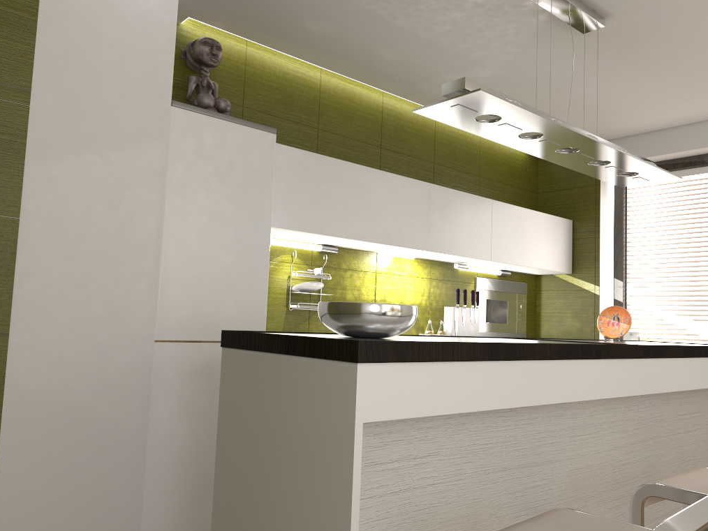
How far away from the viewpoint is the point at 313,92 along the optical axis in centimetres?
373

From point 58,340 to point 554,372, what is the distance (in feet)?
5.82

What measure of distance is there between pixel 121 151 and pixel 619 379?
212cm

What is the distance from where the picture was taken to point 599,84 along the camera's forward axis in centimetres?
374

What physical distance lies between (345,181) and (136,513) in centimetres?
193

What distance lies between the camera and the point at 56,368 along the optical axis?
229 cm

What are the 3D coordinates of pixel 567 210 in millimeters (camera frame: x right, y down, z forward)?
(1738, -449, 5045)

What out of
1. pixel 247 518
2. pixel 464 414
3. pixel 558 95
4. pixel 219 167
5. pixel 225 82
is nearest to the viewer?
pixel 247 518

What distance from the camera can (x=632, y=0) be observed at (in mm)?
2781

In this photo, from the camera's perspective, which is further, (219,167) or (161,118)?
(219,167)

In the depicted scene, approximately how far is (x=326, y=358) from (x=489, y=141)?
12.1ft

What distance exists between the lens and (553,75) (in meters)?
3.64

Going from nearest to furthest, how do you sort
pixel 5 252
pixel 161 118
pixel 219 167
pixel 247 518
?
1. pixel 247 518
2. pixel 5 252
3. pixel 161 118
4. pixel 219 167

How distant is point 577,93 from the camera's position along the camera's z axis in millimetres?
3891

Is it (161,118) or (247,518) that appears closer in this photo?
(247,518)

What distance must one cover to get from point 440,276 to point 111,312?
2.53m

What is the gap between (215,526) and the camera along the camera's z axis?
1.90 m

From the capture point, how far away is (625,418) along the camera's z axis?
2.76m

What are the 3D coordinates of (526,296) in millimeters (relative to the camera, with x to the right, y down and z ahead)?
(1425, 253, 5104)

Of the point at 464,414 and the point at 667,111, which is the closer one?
the point at 464,414

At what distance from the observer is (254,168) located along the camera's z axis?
2.89m

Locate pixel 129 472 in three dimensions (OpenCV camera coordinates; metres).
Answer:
(-0.89, 0.82, 2.45)

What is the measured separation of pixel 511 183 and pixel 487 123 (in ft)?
8.75
